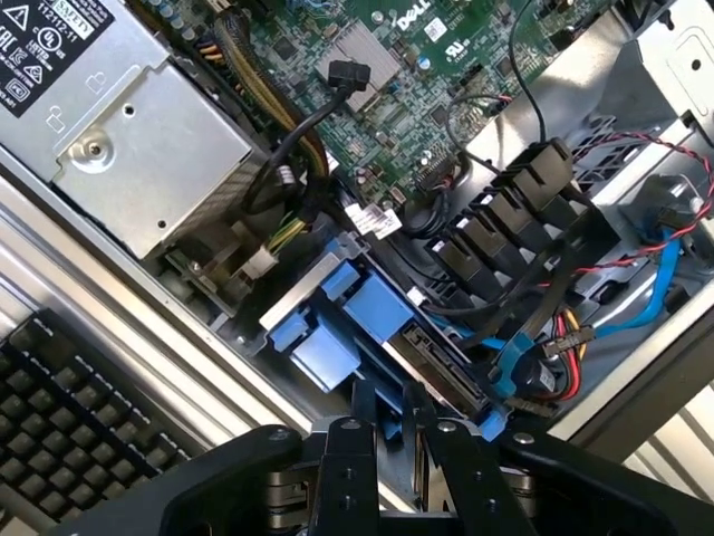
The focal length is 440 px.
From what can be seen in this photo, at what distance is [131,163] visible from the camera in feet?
0.543

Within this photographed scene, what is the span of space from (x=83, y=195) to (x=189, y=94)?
0.056m

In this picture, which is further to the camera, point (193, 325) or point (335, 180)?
point (335, 180)

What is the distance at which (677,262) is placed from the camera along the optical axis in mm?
218

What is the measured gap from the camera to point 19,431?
31.7 cm

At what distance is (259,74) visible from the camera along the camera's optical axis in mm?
225

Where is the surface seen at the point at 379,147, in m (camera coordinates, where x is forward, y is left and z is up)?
(0.322, -0.017, 0.091)

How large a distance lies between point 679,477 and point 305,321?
0.462 metres

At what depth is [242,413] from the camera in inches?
14.74

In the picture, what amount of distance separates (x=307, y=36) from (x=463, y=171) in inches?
5.83

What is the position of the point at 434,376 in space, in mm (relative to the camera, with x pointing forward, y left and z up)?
(214, -38, -51)

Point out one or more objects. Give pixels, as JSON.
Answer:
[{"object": "cables", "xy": [663, 277]}]

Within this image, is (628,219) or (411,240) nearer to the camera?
(628,219)

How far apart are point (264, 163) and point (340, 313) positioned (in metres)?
0.089

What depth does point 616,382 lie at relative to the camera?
0.677ft

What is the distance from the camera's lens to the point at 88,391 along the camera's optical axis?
0.313 m

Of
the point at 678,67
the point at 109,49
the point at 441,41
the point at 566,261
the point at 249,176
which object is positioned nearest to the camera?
the point at 109,49

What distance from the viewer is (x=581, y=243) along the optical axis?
0.870 ft
